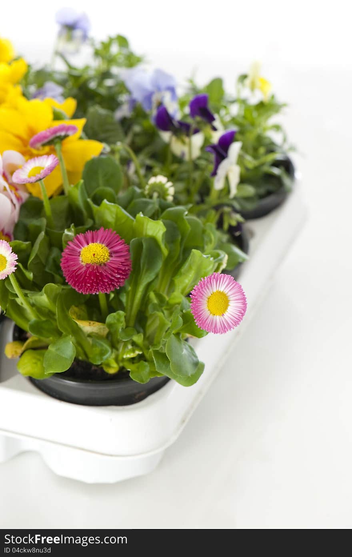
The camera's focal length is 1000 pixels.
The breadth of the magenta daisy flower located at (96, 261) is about 4.4 centimetres.
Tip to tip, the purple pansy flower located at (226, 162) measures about 5.2 centimetres.
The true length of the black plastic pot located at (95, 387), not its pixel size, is 9.2 centimetres.
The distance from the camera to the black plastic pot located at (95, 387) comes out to 69.6 centimetres.
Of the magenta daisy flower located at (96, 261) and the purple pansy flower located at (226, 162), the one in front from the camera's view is the magenta daisy flower.
